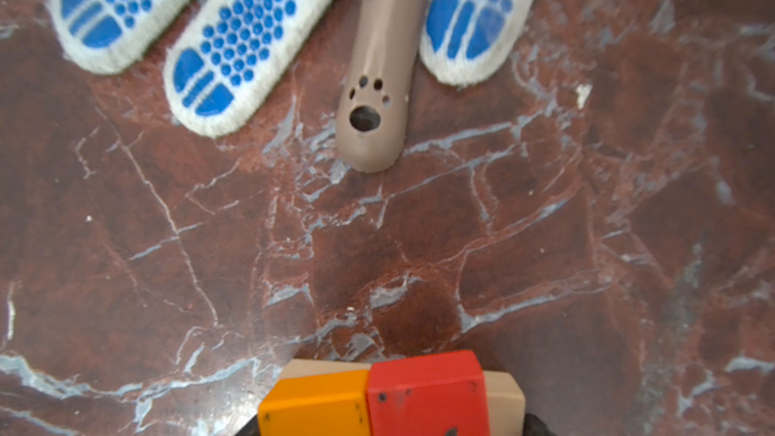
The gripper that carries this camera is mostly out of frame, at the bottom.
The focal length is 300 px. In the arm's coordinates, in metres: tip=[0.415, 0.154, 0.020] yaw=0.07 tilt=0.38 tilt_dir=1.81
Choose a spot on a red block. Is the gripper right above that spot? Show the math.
Red block: at (426, 393)
Going straight down, the gripper lands at: (388, 427)
Gap right in the picture ≈ 0.010 m
Gap up in the picture ≈ 0.020 m
Picture right, in the arm's axes = (cos(yaw), sin(yaw)) = (cos(0.07), sin(0.07)) = (0.998, 0.070)
Picture up, in the arm's axes = (-sin(yaw), cos(yaw)) = (-0.070, 0.998)
Move = gap right · picture right + gap up · picture up = 0.010 · (0.998, 0.070) + 0.020 · (-0.070, 0.998) = (0.009, 0.021) m
Goal = tip + move = (0.415, 0.154) + (0.009, 0.021) = (0.424, 0.175) m
Distance to move = √(0.009² + 0.021²) = 0.023 m
Lined up (within 0.02 m)? 0.023 ≥ 0.02, so no
